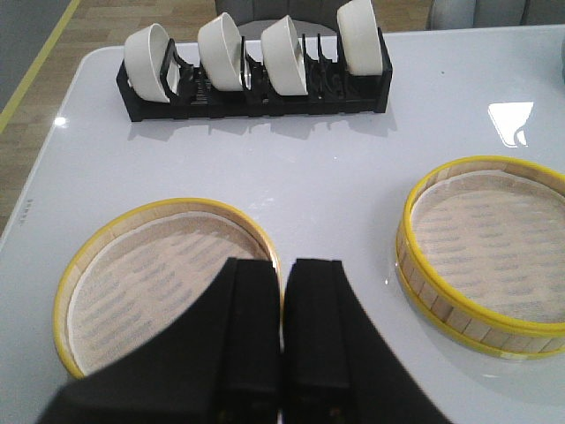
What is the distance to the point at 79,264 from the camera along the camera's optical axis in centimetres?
46.0

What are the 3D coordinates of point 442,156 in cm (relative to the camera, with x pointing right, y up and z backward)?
(22.6, 5.0, -61.5)

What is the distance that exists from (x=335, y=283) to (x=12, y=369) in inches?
18.73

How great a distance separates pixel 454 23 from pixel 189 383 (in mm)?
977

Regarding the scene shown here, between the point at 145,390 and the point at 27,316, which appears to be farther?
the point at 27,316

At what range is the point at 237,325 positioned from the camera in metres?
0.087

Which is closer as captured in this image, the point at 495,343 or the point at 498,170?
the point at 495,343

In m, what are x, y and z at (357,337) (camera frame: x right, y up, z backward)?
(0.014, -0.028, -0.084)

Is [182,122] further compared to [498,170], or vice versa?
[182,122]

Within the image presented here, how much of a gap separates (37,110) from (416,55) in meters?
1.854

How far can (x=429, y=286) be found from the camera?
1.406ft

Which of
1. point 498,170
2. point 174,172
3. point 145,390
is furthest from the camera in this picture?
point 174,172

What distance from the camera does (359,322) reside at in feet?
0.292

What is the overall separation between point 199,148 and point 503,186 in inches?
16.28

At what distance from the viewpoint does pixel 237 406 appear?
7.2 cm

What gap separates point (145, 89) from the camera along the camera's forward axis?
646 mm

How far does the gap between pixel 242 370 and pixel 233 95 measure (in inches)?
25.07

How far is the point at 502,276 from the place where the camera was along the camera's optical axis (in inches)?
17.93

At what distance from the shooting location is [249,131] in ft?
2.185

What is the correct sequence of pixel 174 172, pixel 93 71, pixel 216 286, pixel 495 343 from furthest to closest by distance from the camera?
1. pixel 93 71
2. pixel 174 172
3. pixel 495 343
4. pixel 216 286

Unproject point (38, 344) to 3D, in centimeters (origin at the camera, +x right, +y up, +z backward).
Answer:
(-26.0, -16.2, -46.3)

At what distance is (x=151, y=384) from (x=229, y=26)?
2.164 ft

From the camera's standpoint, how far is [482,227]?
497 millimetres
